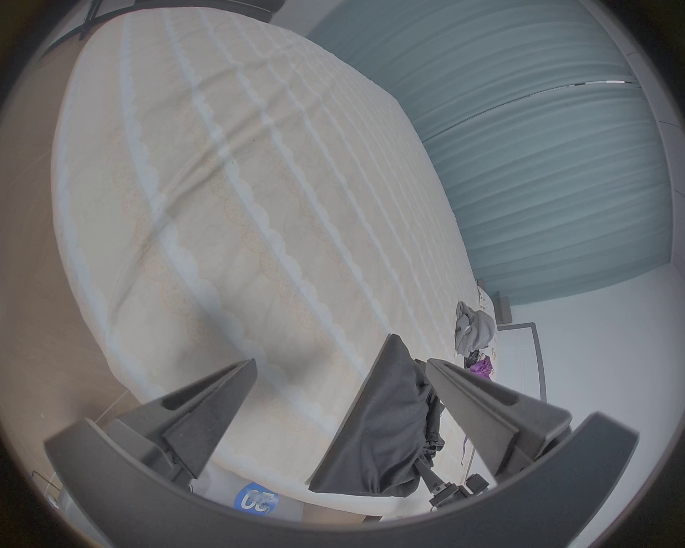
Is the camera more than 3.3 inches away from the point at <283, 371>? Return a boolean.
True
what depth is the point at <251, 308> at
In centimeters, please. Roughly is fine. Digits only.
14
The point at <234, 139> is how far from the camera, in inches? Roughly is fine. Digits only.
6
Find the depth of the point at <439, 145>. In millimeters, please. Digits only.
1143
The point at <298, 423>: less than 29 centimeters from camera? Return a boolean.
True
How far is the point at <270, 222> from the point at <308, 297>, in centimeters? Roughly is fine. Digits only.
8
